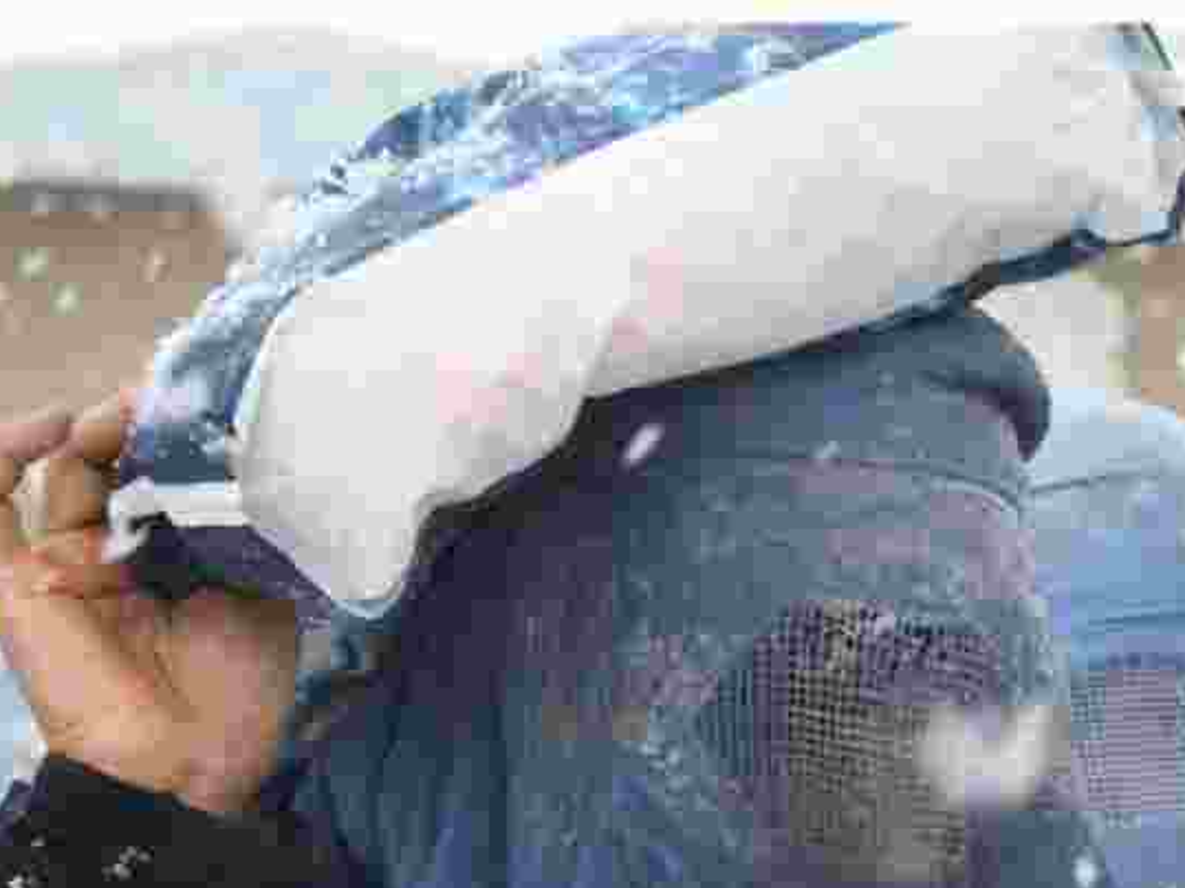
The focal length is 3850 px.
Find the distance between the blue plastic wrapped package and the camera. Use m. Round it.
1.6 m
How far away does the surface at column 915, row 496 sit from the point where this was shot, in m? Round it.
1.8 m
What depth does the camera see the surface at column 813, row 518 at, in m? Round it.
1.7 m
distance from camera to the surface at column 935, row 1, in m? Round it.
1.7 m
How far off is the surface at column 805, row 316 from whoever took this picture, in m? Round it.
1.7 m
